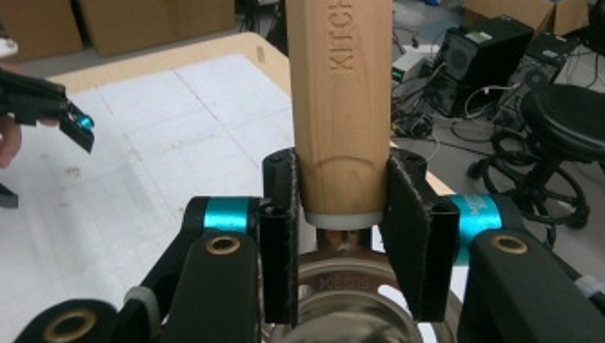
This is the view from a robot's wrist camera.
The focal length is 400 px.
How far does the point at (x=475, y=160) lie from the point of view of this shot? [cm] Round it. Don't use digits.
One hundred sixty centimetres
What's the depth of the point at (x=504, y=222) in this frame? [cm] Round it. Don't use digits.
Seven centimetres
How far away from the viewer does the point at (x=258, y=24) sit? [cm] Round it. Don't use digits.
Two hundred one centimetres
Which is farther out, the point at (x=580, y=193) or the point at (x=133, y=166)?
The point at (x=580, y=193)
